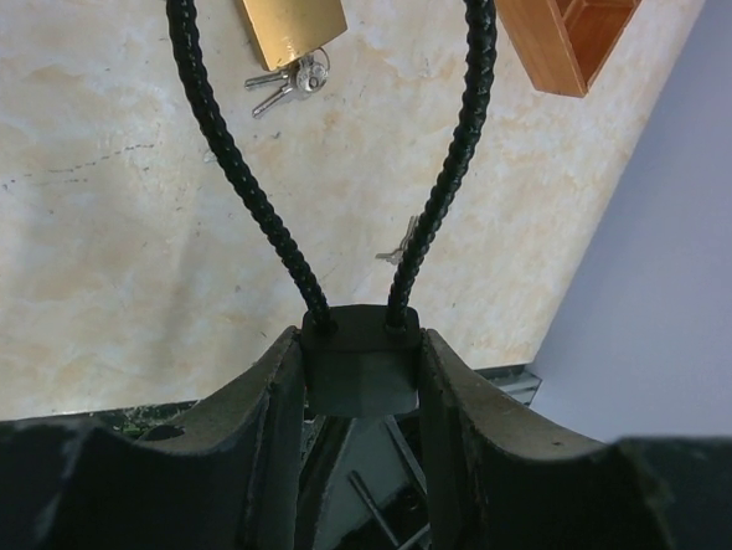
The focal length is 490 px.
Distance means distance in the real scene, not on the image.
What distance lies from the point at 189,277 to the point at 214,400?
21.6cm

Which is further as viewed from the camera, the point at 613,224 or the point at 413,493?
the point at 613,224

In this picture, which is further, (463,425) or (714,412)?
(714,412)

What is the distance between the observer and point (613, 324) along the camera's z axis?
70.7cm

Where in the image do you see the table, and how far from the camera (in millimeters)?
[80,226], 238 millimeters

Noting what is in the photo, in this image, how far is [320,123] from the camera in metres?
0.307

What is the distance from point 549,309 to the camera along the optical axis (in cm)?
69.5

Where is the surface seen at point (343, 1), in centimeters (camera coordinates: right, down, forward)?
(-1.4, -16.0, 28.3)

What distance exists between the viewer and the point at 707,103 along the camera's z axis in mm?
647

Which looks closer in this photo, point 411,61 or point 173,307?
point 173,307

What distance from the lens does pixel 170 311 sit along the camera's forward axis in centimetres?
29.1

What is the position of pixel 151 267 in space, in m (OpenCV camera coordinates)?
(-0.121, -0.004, 0.271)

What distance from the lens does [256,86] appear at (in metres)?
0.268

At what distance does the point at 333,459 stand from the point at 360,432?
0.53 inches

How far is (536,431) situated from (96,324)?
25.8 cm

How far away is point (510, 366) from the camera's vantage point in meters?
0.705

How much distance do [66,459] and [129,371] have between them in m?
0.286

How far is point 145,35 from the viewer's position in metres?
0.223

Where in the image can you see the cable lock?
[360, 381]
